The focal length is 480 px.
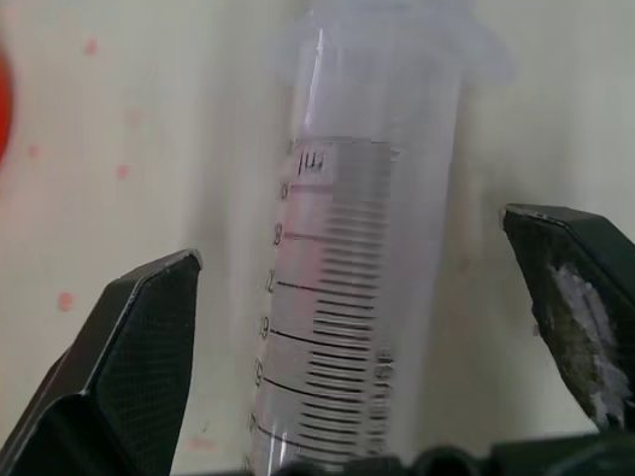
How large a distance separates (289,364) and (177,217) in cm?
5.9

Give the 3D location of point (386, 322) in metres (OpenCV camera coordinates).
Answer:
(0.013, 0.016, 0.091)

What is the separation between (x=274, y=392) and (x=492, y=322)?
0.161ft

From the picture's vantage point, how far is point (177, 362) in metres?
0.090

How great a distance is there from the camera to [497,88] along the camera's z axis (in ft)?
0.368

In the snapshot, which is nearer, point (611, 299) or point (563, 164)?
point (611, 299)

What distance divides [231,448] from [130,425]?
0.188 feet

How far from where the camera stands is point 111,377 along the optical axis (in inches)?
2.52

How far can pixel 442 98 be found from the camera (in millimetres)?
97

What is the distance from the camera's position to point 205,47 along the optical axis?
13.4 centimetres

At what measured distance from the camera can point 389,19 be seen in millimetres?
99

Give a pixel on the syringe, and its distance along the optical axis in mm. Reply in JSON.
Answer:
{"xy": [350, 280], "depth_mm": 90}

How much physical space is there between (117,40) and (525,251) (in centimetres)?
13.0

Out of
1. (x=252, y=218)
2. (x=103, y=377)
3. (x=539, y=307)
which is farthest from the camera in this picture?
(x=252, y=218)

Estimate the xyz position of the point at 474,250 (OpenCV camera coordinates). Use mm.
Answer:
(36, 3, 109)

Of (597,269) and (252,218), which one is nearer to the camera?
(597,269)

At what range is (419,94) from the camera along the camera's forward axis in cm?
9.6

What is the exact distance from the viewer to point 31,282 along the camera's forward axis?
0.142m
